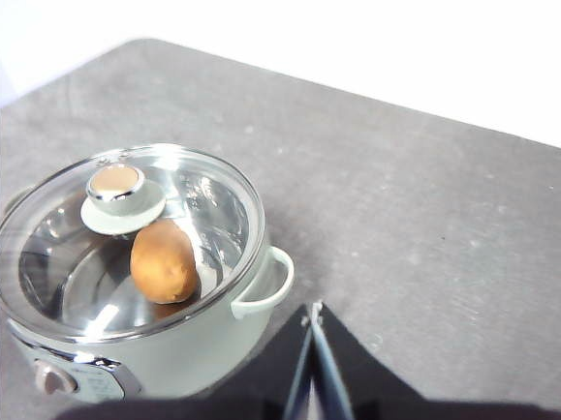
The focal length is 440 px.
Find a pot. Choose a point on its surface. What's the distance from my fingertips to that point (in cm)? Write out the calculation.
Where the fingertips would meet: pixel (312, 315), depth ≈ 13.4 cm
Pot: pixel (97, 343), depth ≈ 32.8 cm
Forward = object depth - fingertip depth = 32.8 - 13.4 = 19.4 cm
Right of the fingertips ≈ -16.1 cm
Down from the fingertips ≈ 5.8 cm
Total distance = sqrt(forward^2 + right^2 + down^2) = sqrt(19.4^2 + (-16.1)^2 + 5.8^2) = 25.9 cm
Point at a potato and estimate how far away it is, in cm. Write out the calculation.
Position in the image: (164, 273)
Edge pixels: (131, 268), (192, 256)
Span in pixels = sqrt((192 - 131)^2 + (268 - 256)^2) = 62 px
Actual span ≈ 5.8 cm
Depth = focal length * actual span / span in pixels = 440 * 5.8 / 62 = 41.2 cm
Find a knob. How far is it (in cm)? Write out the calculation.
Position in the image: (51, 377)
Edge pixels: (35, 377), (69, 375)
Span in pixels = sqrt((69 - 35)^2 + (377 - 375)^2) = 34 px
Actual span ≈ 2.6 cm
Depth = focal length * actual span / span in pixels = 440 * 2.6 / 34 = 33.6 cm
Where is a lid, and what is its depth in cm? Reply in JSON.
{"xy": [67, 287], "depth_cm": 45.8}
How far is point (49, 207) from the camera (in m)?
0.438
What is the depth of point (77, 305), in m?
0.455
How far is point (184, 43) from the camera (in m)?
0.975
